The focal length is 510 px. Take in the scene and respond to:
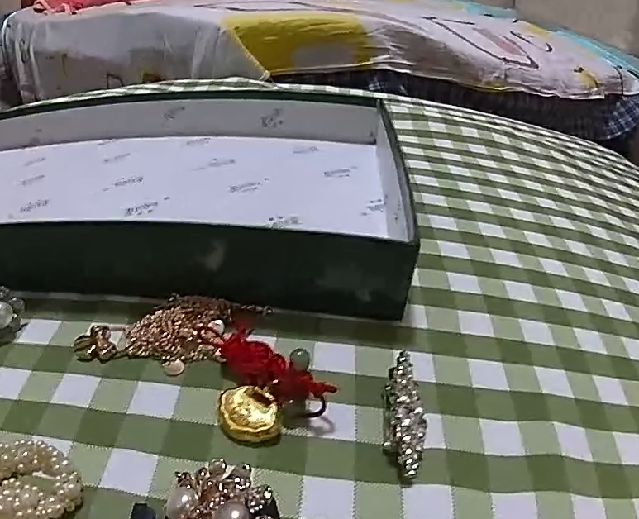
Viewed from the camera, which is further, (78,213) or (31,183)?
(31,183)

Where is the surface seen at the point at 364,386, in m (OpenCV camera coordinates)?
(0.015, 0.041, 0.163)

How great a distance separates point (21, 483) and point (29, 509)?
0.59 inches

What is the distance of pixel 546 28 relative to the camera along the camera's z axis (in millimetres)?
1507

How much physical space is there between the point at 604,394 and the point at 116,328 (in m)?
0.19

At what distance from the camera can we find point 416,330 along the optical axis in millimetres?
190

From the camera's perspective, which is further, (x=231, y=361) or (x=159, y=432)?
(x=231, y=361)

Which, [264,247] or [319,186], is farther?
[319,186]

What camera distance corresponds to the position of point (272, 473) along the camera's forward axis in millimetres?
131

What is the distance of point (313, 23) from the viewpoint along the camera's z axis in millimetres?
643

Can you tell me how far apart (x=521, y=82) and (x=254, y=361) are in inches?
39.06

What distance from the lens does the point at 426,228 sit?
0.864ft

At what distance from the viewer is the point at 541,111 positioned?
1018mm

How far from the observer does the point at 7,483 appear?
10.9 centimetres

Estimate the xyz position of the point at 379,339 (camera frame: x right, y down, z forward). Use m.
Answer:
(0.022, 0.028, 0.184)

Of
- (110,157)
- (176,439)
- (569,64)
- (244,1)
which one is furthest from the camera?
(569,64)

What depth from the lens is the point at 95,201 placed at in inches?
10.59

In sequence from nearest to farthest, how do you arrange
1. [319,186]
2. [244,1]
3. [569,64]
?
[319,186] < [244,1] < [569,64]

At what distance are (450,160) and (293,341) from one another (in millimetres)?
233

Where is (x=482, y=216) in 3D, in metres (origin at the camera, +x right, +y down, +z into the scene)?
(0.095, -0.029, 0.284)

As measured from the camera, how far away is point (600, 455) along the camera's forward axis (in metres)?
0.15

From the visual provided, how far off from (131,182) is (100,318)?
0.435ft

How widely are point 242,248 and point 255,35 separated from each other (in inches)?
20.05
